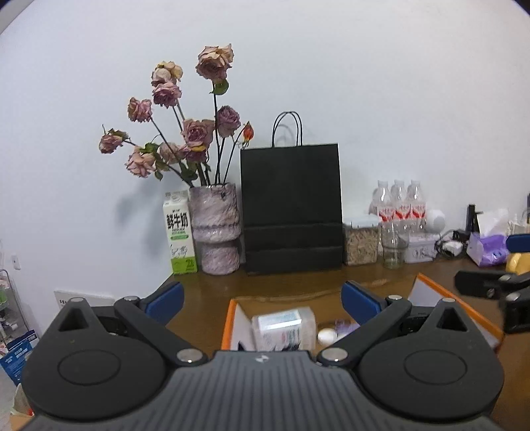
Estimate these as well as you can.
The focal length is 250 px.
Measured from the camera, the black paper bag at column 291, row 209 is 62.6 centimeters away.
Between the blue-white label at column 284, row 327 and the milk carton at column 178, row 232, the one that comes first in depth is the blue-white label.
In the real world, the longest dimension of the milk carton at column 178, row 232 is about 23.8 centimeters.
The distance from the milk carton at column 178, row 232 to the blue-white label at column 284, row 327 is 46.2 centimeters.
